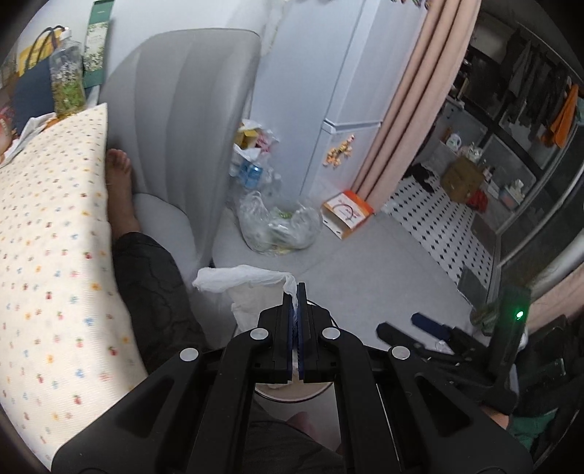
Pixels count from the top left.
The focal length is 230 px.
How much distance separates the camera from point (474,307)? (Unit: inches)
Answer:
44.6 inches
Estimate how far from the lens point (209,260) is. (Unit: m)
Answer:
0.513 metres
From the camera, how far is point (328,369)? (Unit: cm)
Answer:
6.6 centimetres
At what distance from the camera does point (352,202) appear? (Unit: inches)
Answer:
49.8 inches
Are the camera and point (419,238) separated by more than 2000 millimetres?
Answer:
No
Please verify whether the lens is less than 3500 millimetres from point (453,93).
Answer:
Yes
